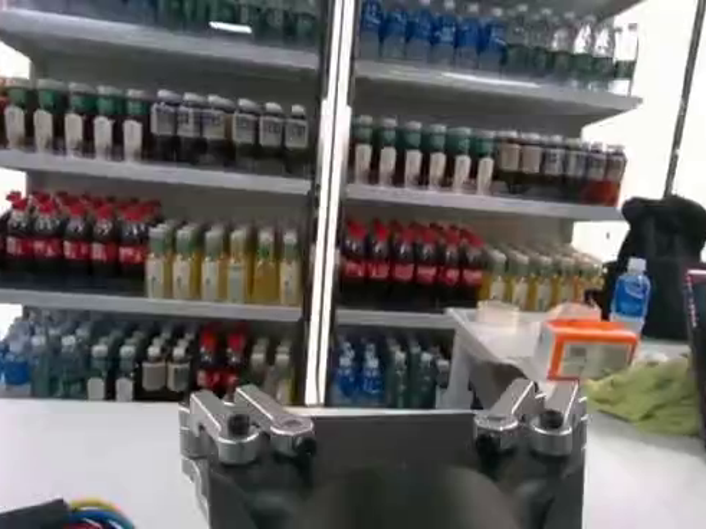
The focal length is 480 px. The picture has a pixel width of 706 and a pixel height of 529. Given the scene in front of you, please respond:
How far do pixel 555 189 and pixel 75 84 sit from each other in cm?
139.8

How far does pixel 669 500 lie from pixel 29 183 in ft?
6.00

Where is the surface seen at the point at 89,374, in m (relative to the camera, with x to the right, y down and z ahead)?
(-0.736, 0.308, 1.341)

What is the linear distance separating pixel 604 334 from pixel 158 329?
50.36 inches

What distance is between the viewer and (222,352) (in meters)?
1.39

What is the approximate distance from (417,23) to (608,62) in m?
0.59

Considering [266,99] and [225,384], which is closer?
[225,384]

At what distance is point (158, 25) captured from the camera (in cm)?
131.0

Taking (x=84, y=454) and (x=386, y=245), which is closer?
(x=84, y=454)

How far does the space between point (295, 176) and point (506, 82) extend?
0.67 m

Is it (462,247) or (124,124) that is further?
(462,247)

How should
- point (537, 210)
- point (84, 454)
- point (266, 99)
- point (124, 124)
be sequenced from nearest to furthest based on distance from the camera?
point (84, 454) → point (124, 124) → point (537, 210) → point (266, 99)

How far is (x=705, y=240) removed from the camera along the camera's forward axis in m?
1.27

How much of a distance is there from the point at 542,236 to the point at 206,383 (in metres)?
1.29

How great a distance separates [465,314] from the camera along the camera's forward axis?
1.20m

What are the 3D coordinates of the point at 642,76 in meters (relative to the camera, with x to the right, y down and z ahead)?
(1.135, -0.735, 1.829)

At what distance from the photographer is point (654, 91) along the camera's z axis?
183.1 cm

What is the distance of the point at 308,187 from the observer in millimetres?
1341

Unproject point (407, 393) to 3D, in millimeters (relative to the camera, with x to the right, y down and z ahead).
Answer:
(167, 393, 1442)

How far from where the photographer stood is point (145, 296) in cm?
131.8

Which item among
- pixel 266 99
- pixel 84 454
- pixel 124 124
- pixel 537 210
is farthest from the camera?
pixel 266 99

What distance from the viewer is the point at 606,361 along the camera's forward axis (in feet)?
2.63

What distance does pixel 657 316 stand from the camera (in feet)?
3.73
